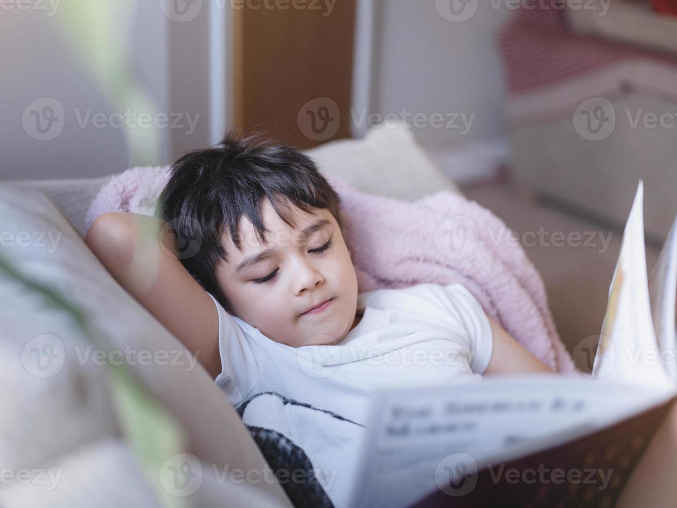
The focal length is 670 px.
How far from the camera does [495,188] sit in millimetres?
2553

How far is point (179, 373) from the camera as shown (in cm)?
50

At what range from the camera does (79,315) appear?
503 mm

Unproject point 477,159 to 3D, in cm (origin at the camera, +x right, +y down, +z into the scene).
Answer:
(56, -38, 268)

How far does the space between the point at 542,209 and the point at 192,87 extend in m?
1.30

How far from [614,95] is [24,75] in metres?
1.66

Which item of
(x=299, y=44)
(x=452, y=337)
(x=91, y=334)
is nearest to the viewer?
(x=91, y=334)

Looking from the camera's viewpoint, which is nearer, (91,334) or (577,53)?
(91,334)

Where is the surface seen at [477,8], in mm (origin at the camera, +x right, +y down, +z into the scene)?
(521, -920, 2490)

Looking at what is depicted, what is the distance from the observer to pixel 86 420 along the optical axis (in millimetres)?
407

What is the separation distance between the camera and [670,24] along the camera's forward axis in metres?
2.02

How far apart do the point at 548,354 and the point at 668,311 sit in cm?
49

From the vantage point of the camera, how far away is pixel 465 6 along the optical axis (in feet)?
8.02

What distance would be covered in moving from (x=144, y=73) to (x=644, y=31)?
1495 mm

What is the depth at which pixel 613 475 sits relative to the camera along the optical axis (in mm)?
583

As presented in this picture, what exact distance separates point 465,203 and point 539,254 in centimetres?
111

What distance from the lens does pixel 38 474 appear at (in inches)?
14.9

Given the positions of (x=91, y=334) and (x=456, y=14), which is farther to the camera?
(x=456, y=14)

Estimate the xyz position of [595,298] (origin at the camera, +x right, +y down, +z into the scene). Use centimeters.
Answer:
(66, 12, 170)

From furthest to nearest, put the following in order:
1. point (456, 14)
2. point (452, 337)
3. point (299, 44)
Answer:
point (456, 14) → point (299, 44) → point (452, 337)

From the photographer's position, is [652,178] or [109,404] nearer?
[109,404]

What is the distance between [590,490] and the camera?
57cm

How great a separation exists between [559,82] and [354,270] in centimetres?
154
